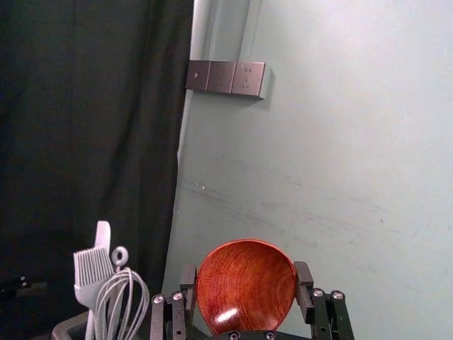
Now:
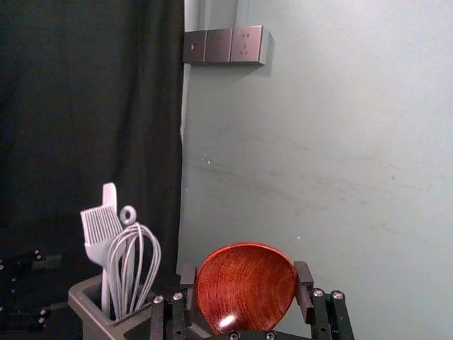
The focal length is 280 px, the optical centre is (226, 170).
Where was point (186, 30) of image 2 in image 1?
[191, 59]
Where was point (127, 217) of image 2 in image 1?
[119, 258]
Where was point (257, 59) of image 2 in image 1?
[258, 94]
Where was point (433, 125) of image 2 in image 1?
[421, 174]
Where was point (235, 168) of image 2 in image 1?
[228, 196]
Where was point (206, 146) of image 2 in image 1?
[201, 171]
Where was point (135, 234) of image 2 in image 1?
[126, 280]
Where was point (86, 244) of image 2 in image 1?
[76, 286]
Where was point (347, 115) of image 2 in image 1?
[341, 156]
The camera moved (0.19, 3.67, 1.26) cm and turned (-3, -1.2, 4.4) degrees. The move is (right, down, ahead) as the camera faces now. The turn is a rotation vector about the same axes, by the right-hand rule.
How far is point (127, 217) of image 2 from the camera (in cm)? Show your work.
In image 1: (119, 258)
Lens distortion: small
Without the rotation = (119, 258) rotated by (3, 1.2, -4.4) degrees = (134, 249)
Parallax in y = 249 − 217 = 32 px
Pixels from centre = 249 − 170 = 79 px
Depth = (focal length × move down − pixels from centre × move ahead) / parallax = (280 × 3.67 − 79 × 1.26) / 32 = (1027.6 − 99.54) / 32 = 928.06 / 32 = 29.0 cm
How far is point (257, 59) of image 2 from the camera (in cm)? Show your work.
In image 1: (258, 94)
Lens distortion: small
Without the rotation = (258, 94) rotated by (3, 1.2, -4.4) degrees = (258, 75)
Parallax in y = 75 − 59 = 16 px
Pixels from centre = 75 − 170 = -95 px
Depth = (focal length × move down − pixels from centre × move ahead) / parallax = (280 × 3.67 − (-95) × 1.26) / 16 = (1027.6 − (-119.7)) / 16 = 1147.3 / 16 = 71.7 cm
